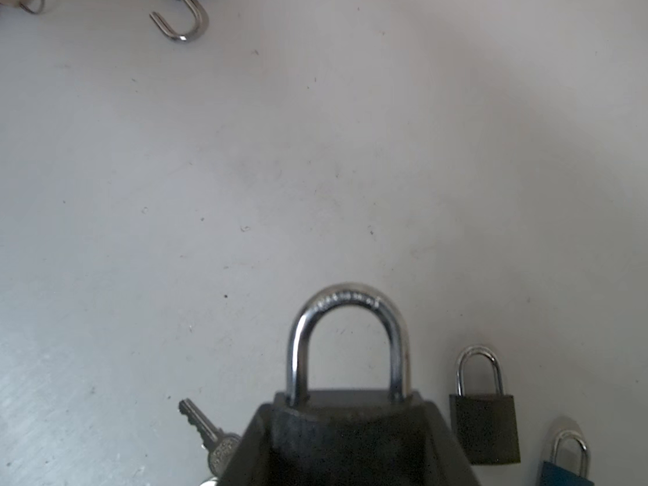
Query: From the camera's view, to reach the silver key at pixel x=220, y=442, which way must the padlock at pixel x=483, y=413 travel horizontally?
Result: left
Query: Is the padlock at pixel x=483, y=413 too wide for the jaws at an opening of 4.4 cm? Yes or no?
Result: no
